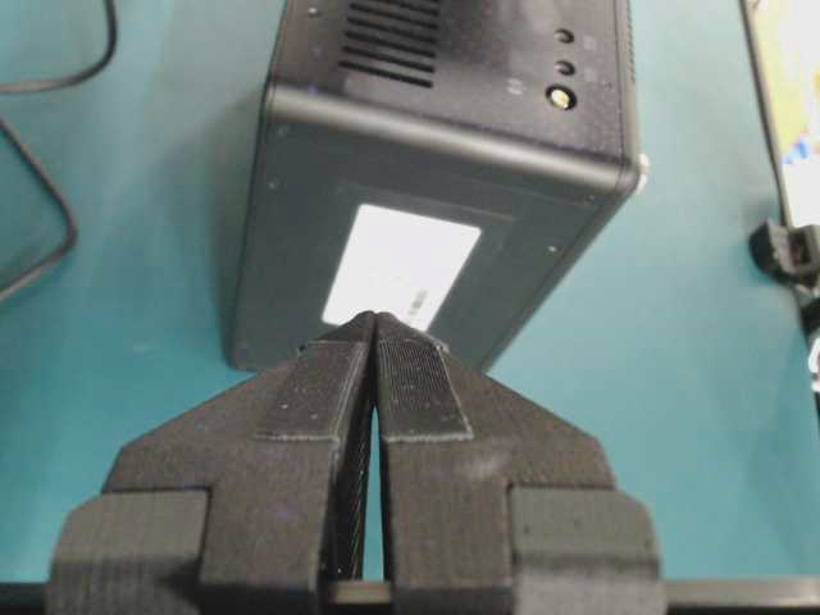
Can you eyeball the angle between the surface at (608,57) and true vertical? 87 degrees.
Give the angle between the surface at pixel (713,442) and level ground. 0 degrees.
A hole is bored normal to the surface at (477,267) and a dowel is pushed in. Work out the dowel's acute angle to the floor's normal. 87 degrees.
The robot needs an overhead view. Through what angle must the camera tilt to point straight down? 31 degrees.
